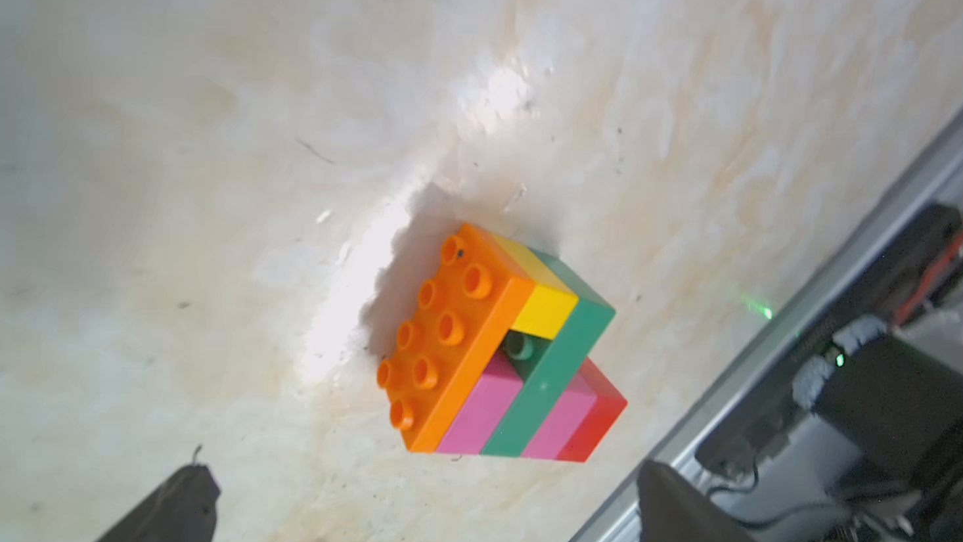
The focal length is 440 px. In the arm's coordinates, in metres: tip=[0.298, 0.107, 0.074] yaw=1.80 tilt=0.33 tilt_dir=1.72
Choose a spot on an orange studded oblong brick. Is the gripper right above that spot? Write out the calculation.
Orange studded oblong brick: pixel (473, 300)
Going straight down, the gripper lands at: (369, 293)
Gap right in the image ≈ 0.027 m
Gap up in the image ≈ 0.007 m
Image right, in the arm's axes = (cos(yaw), sin(yaw)) = (cos(1.80), sin(1.80)) = (-0.227, 0.974)
Image up, in the arm's axes = (-sin(yaw), cos(yaw)) = (-0.974, -0.227)
Move = gap right * image right + gap up * image up = 0.027 * (-0.227, 0.974) + 0.007 * (-0.974, -0.227) = (-0.013, 0.025) m
Goal = tip + move = (0.298, 0.107) + (-0.013, 0.025) = (0.285, 0.132) m
Length of the move = sqrt((-0.013)^2 + 0.025^2) = 0.028 m
Lined up (within 0.02 m)? 0.028 >= 0.02, so no
